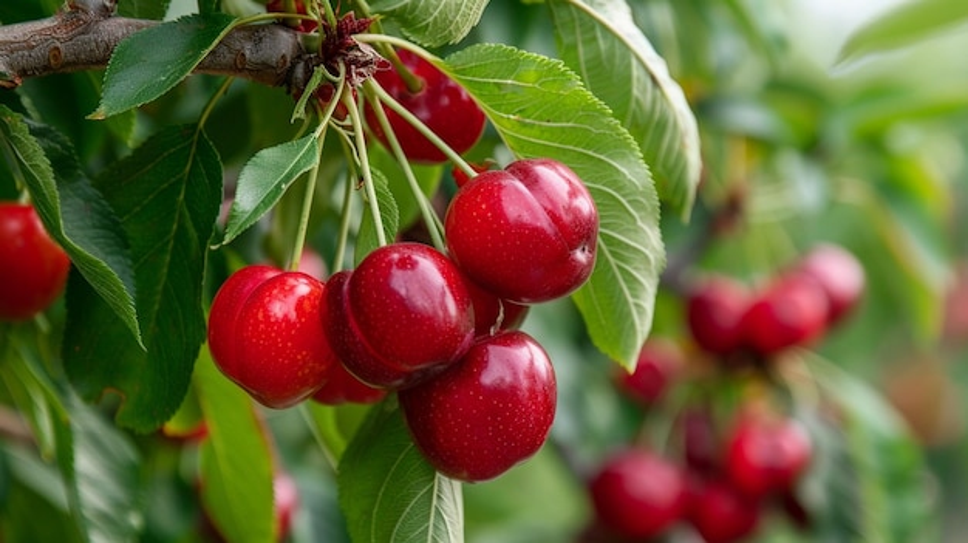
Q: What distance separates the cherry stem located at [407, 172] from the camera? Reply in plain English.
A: 33.7 centimetres, roughly.
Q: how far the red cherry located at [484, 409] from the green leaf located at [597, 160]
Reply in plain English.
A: 5.0 centimetres or so.
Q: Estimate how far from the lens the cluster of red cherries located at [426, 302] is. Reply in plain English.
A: Estimated at 31.9 centimetres.
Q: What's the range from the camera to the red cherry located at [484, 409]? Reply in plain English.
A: Somewhere near 32.9 centimetres.
